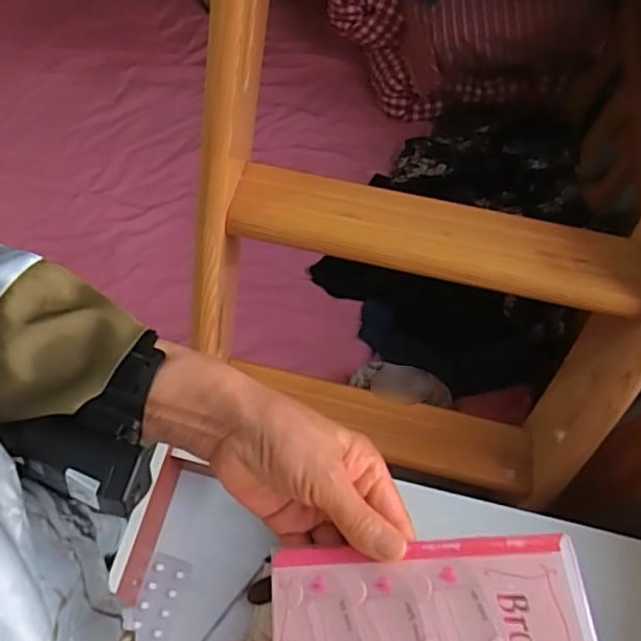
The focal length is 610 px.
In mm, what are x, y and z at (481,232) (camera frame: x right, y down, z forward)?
(135, -75, 522)

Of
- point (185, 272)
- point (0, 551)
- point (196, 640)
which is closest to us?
point (0, 551)

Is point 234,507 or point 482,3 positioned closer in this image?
point 234,507

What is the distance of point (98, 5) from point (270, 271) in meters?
0.81

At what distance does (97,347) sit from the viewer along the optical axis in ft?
1.09

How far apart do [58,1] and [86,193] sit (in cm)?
59.9

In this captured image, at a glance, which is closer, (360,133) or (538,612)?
(538,612)

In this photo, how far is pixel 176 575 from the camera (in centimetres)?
66.6

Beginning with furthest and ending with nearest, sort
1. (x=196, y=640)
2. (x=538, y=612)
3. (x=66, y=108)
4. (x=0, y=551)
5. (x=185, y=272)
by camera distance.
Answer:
(x=66, y=108) → (x=185, y=272) → (x=196, y=640) → (x=538, y=612) → (x=0, y=551)

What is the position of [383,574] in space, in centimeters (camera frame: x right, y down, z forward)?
(3.2, 13.4, 34.3)

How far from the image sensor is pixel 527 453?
2.287 feet

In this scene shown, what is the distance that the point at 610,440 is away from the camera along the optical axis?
2.411 ft

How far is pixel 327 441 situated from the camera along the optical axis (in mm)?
345

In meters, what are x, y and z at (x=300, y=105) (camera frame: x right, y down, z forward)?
(-0.039, -0.424, 1.169)

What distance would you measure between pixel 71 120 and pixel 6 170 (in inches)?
6.17

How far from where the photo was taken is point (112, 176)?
3.569ft

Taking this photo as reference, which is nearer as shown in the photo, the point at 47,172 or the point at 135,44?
the point at 47,172

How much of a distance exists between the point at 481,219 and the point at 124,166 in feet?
2.56

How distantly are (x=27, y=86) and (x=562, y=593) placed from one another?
1254 mm

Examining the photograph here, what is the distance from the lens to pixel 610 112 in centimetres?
99.9

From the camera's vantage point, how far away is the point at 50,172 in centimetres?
111.0

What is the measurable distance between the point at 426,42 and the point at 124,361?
946 mm

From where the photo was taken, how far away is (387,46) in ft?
3.73
